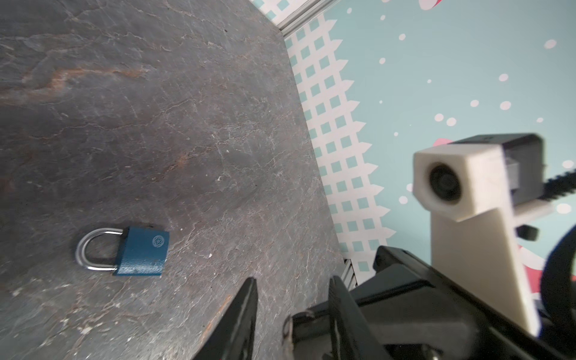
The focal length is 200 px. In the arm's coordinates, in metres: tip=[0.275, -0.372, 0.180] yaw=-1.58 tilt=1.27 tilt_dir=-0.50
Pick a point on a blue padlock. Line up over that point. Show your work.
Blue padlock: pixel (142, 252)
Spot straight below the gripper: (125, 297)
Gap right in the picture ≈ -0.006 m (measured parallel to the ground, though from here the point appears right of the landing spot)
Gap up in the picture ≈ 0.032 m
Picture right, in the arm's axes = (cos(yaw), sin(yaw)) = (cos(-1.58), sin(-1.58)) = (-0.009, -1.000)
Picture up, in the arm's axes = (-sin(yaw), cos(yaw)) = (1.000, -0.009)
Move = gap right · picture right + gap up · picture up = -0.006 · (-0.009, -1.000) + 0.032 · (1.000, -0.009) = (0.032, 0.006) m
Target = tip + move = (0.275, -0.372) + (0.032, 0.006) = (0.307, -0.366) m
Length of the move = √(0.032² + 0.006²) = 0.033 m
Already lined up (within 0.02 m)? 0.033 ≥ 0.02, so no
